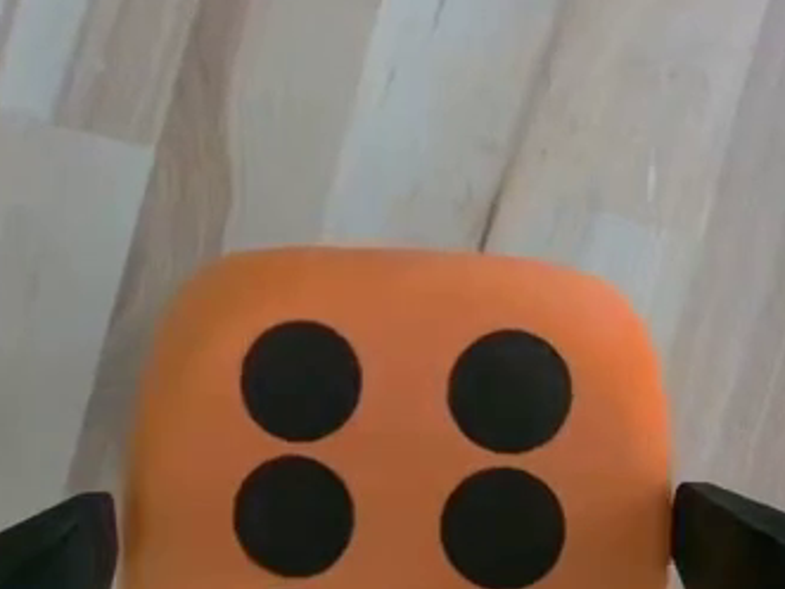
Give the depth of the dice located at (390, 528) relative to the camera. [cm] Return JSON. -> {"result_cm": 10.8}
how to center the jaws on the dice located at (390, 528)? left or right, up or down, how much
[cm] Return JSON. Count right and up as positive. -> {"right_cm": -0.3, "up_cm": 0.1}
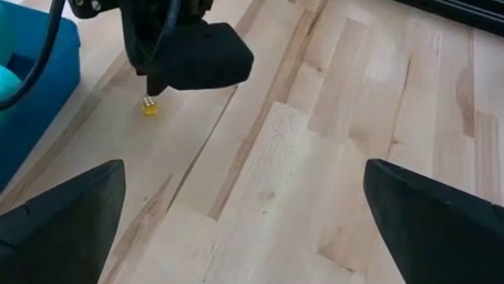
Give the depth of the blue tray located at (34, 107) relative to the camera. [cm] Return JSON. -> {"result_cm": 31.8}
